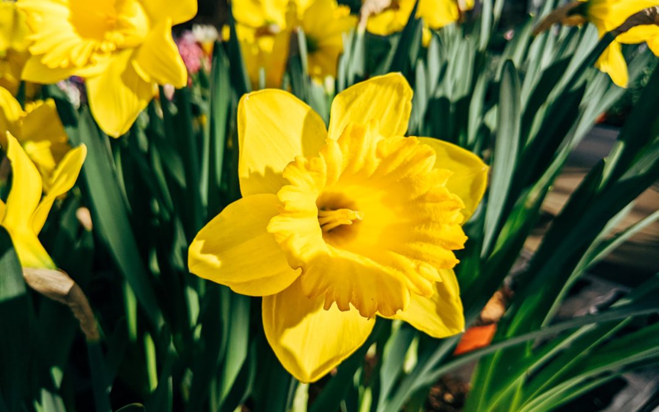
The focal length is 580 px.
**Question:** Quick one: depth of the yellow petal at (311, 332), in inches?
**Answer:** Approximately 6.7 inches.

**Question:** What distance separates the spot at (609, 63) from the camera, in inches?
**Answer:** Depth: 9.0 inches.

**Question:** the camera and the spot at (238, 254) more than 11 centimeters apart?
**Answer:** Yes.

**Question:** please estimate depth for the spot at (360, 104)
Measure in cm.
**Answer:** Approximately 18.4 centimeters.

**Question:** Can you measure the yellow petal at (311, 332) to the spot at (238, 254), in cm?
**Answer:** Looks like 3.2 centimeters.

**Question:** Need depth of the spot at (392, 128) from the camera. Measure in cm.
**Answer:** Its depth is about 18.8 centimeters.

